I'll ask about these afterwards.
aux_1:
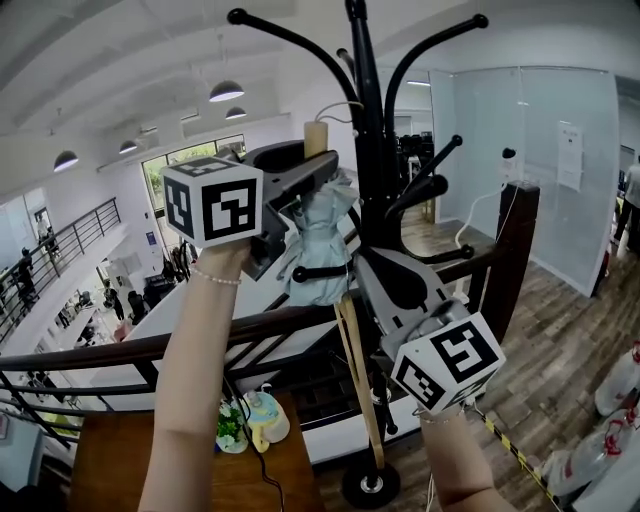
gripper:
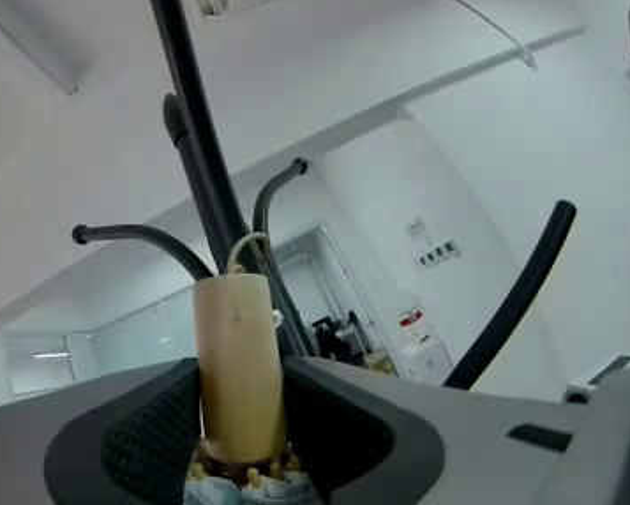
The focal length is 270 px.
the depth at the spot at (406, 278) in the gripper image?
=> 91.1 inches
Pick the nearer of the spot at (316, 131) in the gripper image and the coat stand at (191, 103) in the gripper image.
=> the coat stand at (191, 103) in the gripper image
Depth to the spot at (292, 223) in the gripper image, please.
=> 123.5 inches
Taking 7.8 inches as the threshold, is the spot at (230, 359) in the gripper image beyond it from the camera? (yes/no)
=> no
